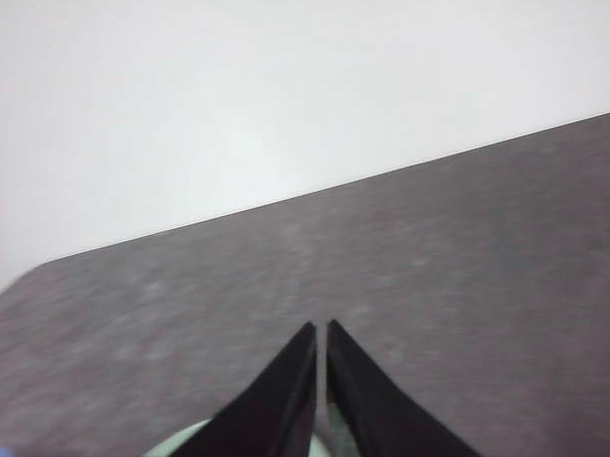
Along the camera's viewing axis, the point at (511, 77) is 63.5cm out.
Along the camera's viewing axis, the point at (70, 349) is 61.9cm out.
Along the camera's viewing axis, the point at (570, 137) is 62.9cm out.
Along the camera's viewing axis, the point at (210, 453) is 6.8cm out.
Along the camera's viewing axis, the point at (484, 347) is 37.2cm out.
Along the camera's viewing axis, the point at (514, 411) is 31.5cm out.
